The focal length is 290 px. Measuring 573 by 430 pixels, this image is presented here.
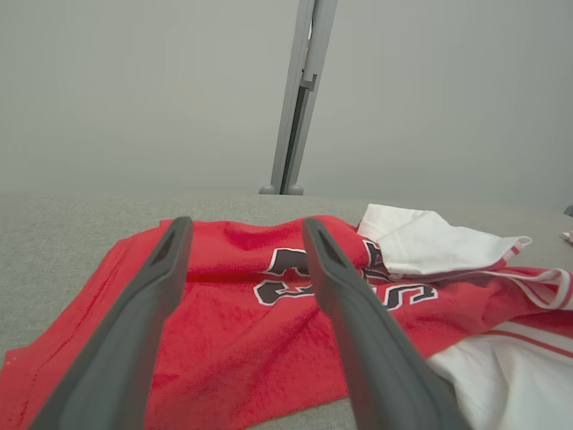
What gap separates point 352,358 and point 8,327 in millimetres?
233

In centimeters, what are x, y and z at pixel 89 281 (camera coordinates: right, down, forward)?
(-15.2, 5.2, 21.3)

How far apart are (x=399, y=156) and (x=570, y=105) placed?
1.597 ft

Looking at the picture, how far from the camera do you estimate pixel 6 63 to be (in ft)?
1.453

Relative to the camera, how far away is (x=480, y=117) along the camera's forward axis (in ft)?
2.516

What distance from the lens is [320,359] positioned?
19.0 centimetres

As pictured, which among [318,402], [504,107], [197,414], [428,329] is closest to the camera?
[197,414]

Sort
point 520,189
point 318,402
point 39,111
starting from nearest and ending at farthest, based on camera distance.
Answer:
point 318,402, point 39,111, point 520,189

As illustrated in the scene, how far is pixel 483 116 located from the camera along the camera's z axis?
30.21 inches

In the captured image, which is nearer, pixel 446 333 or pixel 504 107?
pixel 446 333

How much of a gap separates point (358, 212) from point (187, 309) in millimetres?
263

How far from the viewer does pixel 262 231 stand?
26.5 centimetres

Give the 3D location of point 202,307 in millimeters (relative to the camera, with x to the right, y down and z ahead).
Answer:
(-60, 66, 206)

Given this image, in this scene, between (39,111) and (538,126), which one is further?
(538,126)

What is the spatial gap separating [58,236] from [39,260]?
0.039 m

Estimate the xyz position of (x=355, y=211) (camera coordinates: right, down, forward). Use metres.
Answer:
(0.091, -0.005, 0.399)

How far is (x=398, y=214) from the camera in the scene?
11.73 inches

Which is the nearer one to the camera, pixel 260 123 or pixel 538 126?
pixel 260 123

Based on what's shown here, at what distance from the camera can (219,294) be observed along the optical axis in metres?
0.218

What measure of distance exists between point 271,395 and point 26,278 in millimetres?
212

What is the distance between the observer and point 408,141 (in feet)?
2.492

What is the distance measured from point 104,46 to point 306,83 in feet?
1.323

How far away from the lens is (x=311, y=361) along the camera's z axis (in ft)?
0.617
